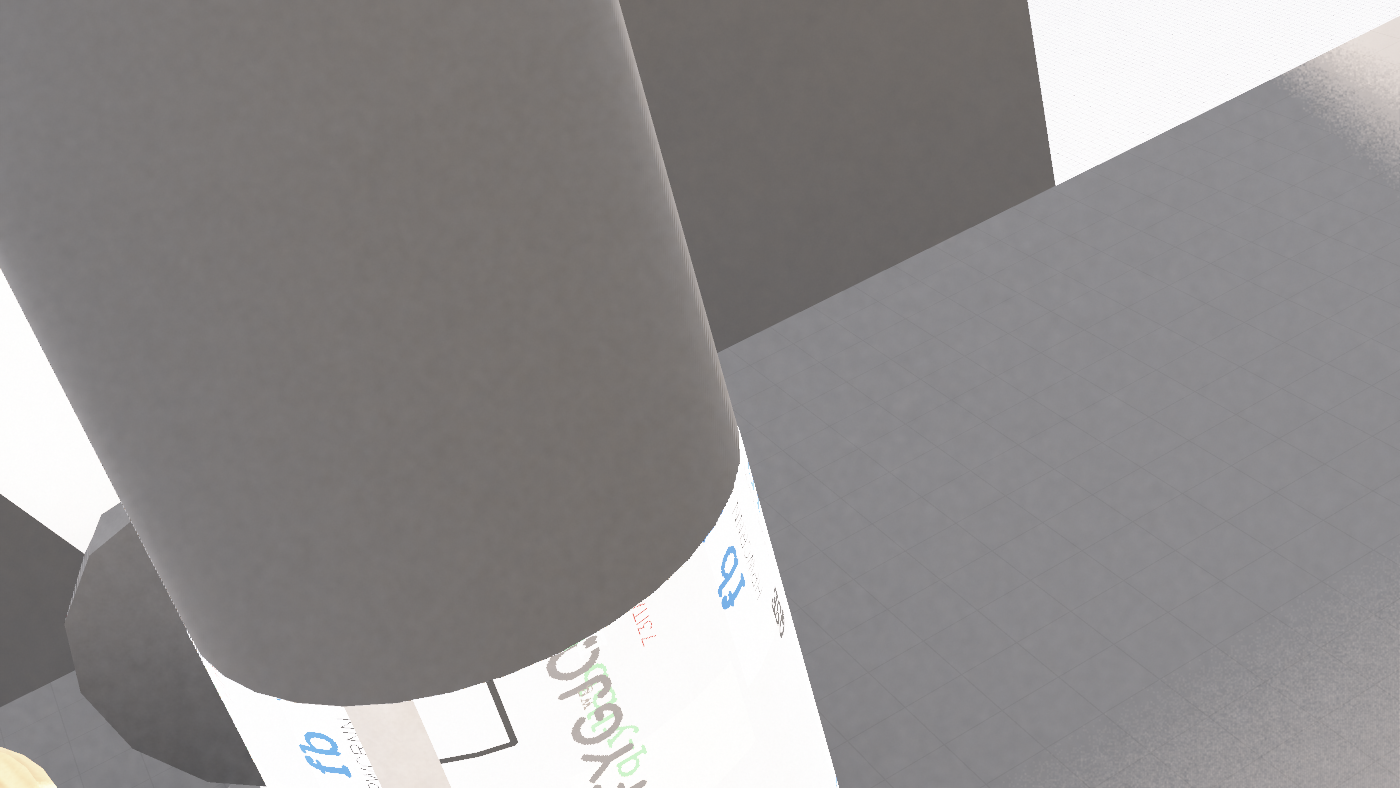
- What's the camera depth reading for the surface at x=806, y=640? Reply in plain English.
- The depth is 46.6 cm.
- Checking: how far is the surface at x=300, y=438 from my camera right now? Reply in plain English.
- The camera is 21.4 cm from the surface at x=300, y=438.
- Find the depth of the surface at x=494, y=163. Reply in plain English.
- Somewhere near 20.7 cm.
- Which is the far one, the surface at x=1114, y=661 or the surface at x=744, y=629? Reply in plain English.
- The surface at x=1114, y=661 sits farther back.
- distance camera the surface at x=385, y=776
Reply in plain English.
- The surface at x=385, y=776 sits about 24.5 cm away.
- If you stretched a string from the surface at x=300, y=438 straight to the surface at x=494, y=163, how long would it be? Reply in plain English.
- Around 4.1 cm, point to point.
